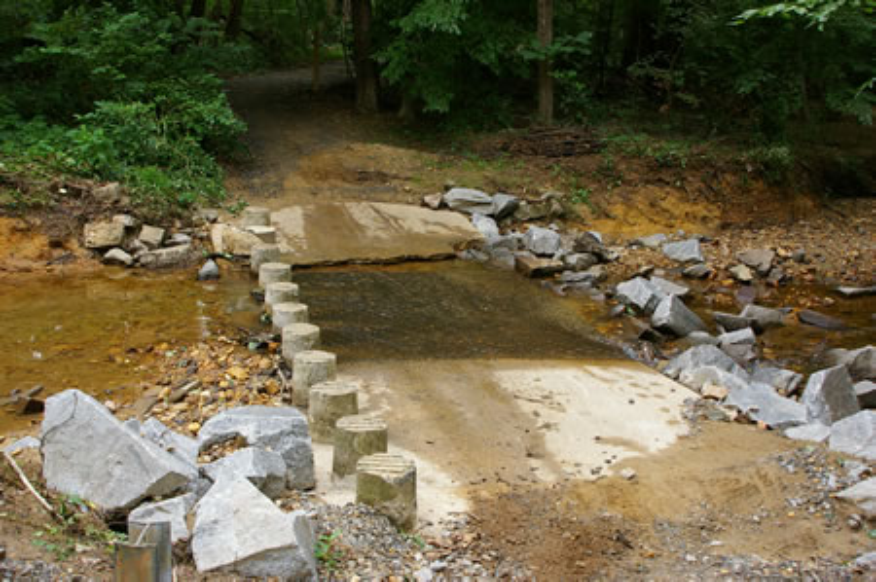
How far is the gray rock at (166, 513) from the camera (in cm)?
419.9
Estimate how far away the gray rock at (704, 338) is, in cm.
968.8
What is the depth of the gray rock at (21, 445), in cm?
526.6
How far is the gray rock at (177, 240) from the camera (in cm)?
1106.2
